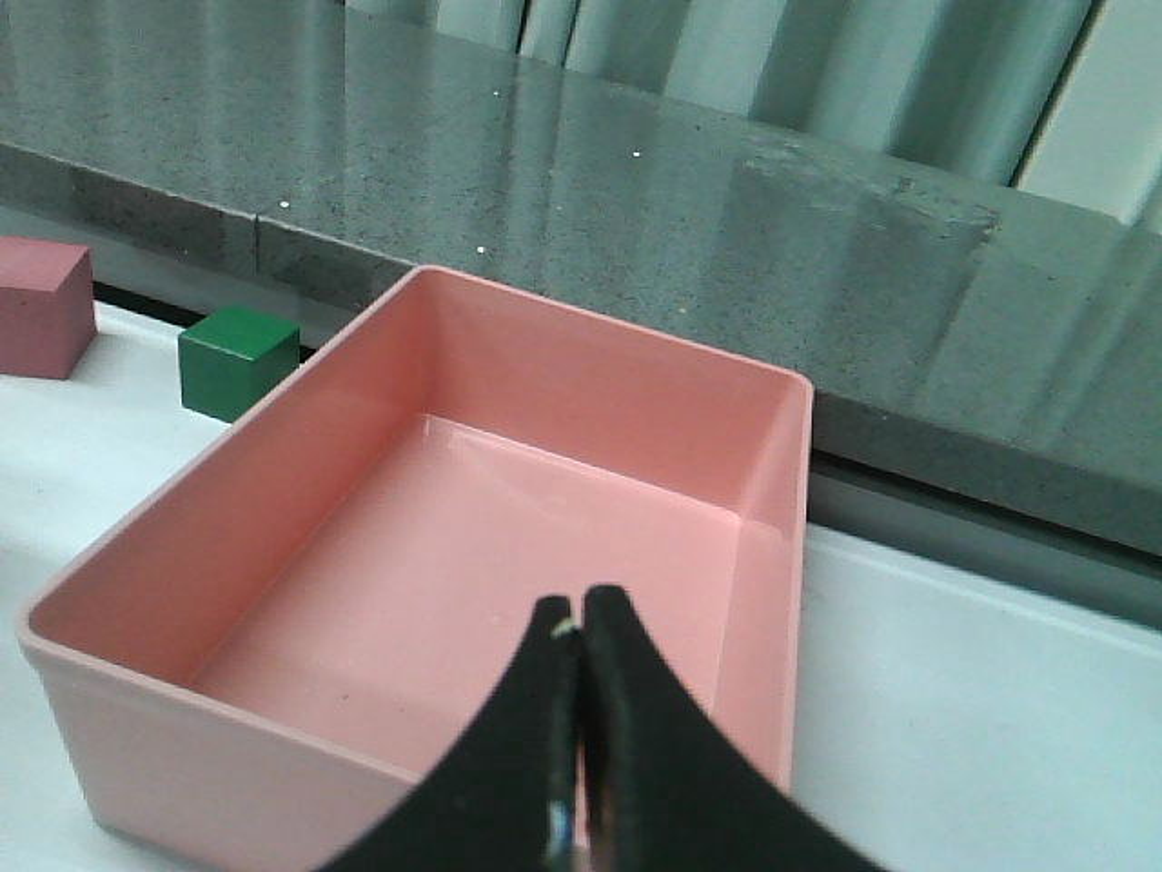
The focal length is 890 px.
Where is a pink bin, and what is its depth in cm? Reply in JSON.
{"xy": [276, 644], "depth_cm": 39.6}
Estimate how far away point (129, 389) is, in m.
0.534
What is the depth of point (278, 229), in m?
0.542
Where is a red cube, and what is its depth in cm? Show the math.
Location: (46, 277)
Edge pixels: (48, 240), (48, 376)
Span in the image = 376 − 240 = 136 px
Real span ≈ 8.1 cm
Distance = focal length × real span / span in the image = 890 × 8.1 / 136 = 53.0 cm
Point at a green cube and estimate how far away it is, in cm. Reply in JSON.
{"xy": [240, 349], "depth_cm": 50.7}
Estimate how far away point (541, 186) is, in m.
0.705
